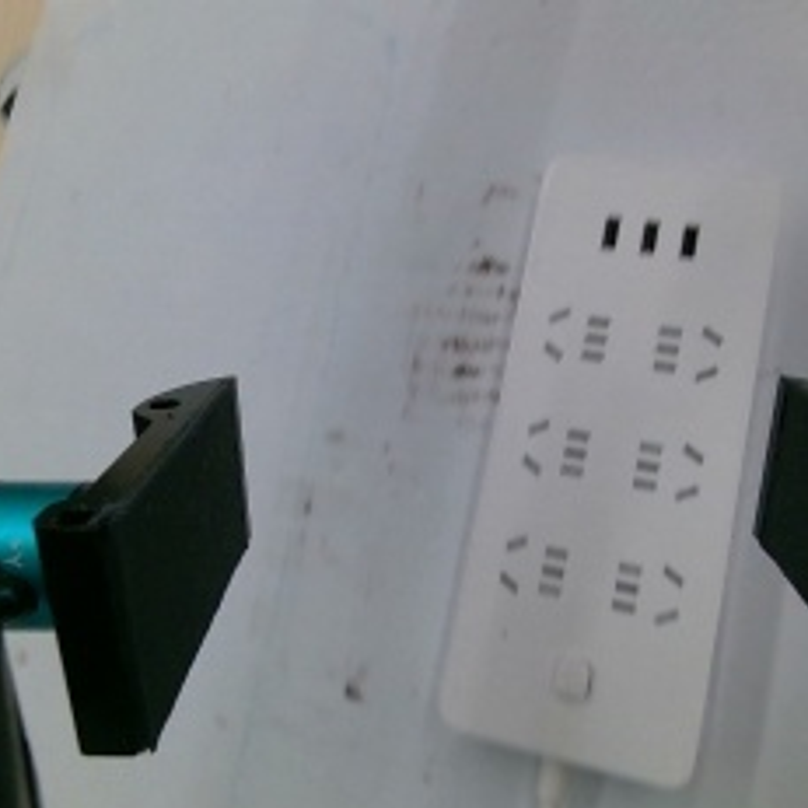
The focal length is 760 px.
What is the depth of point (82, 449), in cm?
34.8
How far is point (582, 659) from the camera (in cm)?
25.0
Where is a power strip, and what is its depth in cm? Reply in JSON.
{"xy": [610, 494], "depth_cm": 25.9}
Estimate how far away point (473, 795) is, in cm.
27.7
